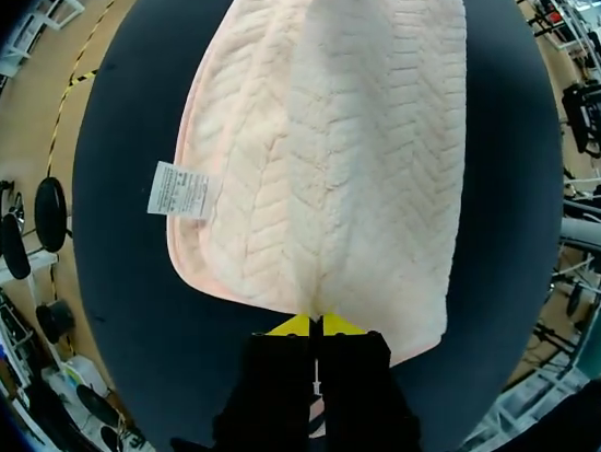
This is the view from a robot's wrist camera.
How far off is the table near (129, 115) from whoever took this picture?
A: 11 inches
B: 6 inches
B
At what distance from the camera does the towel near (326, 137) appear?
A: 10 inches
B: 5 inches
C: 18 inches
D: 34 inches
B
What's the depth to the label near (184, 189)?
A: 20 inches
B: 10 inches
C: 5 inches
C
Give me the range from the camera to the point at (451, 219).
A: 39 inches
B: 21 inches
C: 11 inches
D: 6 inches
D
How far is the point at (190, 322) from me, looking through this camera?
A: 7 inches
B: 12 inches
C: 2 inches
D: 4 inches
A
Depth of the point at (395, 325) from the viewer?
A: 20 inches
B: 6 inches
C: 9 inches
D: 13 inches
B
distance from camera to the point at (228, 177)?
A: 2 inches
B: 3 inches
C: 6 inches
C
